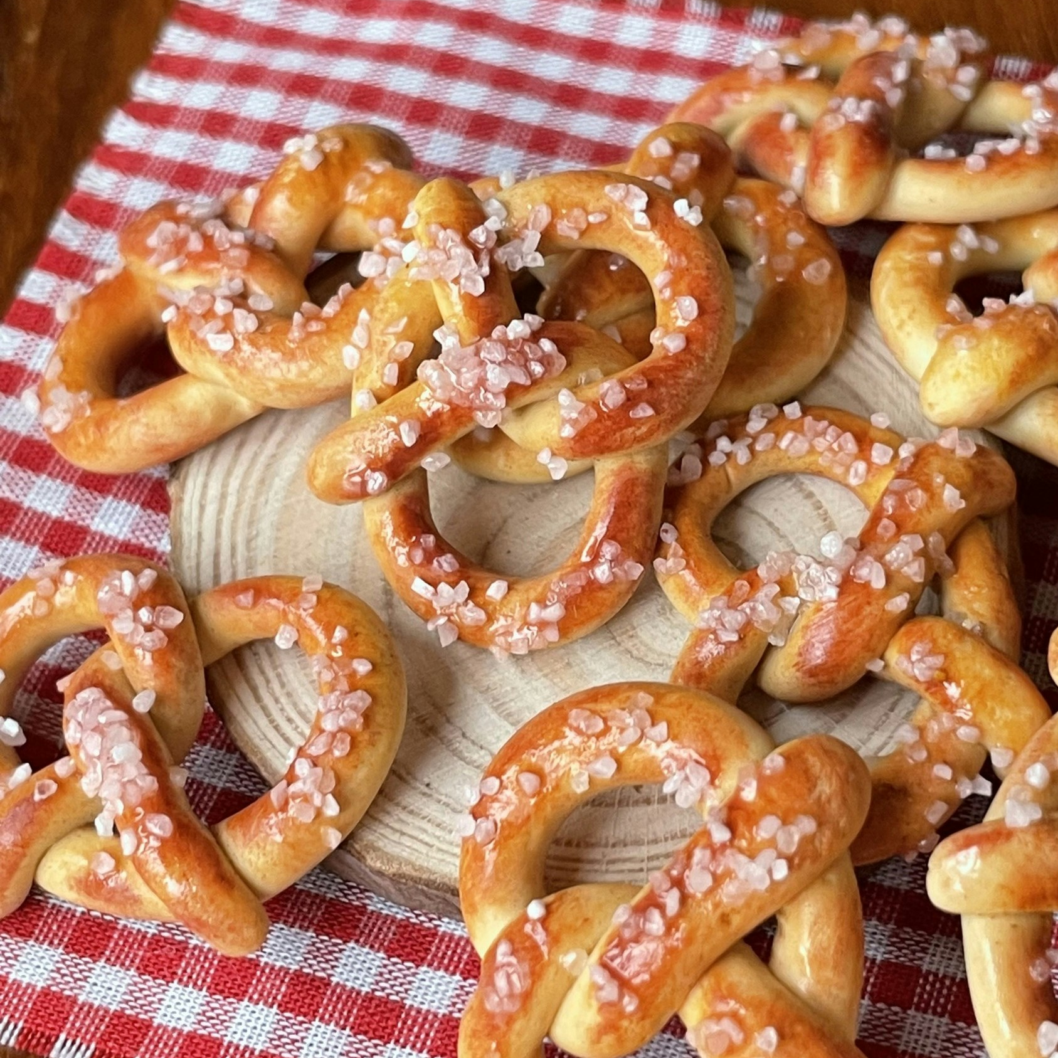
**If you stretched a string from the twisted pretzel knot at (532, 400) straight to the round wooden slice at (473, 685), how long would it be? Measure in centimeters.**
1.6 centimeters.

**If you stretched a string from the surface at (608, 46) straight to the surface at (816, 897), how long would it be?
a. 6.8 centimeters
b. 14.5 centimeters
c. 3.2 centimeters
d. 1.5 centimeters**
a

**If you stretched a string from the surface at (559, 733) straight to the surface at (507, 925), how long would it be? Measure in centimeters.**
1.0 centimeters.

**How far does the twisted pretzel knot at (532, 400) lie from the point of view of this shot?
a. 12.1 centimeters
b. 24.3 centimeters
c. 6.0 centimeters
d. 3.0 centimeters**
a

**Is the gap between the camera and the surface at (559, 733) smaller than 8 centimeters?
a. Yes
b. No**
b

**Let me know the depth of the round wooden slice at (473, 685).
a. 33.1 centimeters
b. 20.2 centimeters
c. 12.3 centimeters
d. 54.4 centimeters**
c

